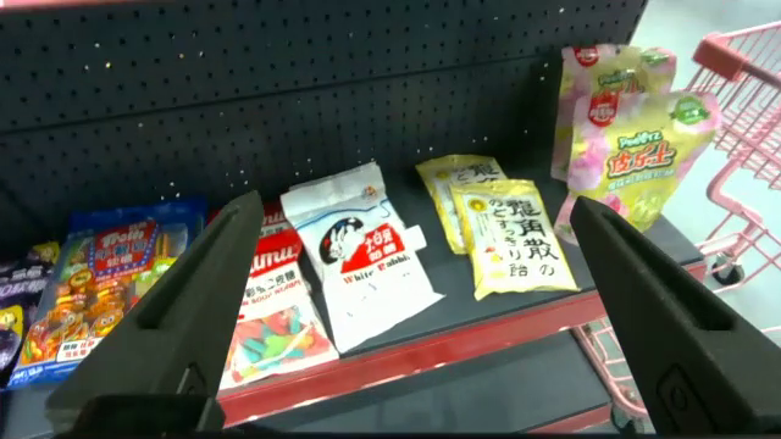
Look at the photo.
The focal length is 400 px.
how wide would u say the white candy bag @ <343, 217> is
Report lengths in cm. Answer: 12.3 cm.
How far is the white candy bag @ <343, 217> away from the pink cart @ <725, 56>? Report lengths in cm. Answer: 52.7 cm.
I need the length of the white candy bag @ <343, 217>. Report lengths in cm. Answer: 21.3 cm.
